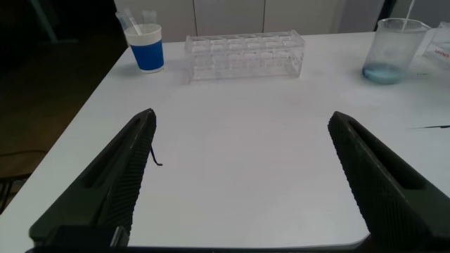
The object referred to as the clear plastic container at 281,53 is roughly nine inches long.
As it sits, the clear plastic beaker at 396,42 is four inches tall.
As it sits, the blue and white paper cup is three inches tall.
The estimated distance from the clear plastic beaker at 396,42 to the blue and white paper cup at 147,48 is nineteen inches.
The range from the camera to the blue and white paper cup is nineteen inches.
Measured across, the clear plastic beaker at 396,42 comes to three inches.
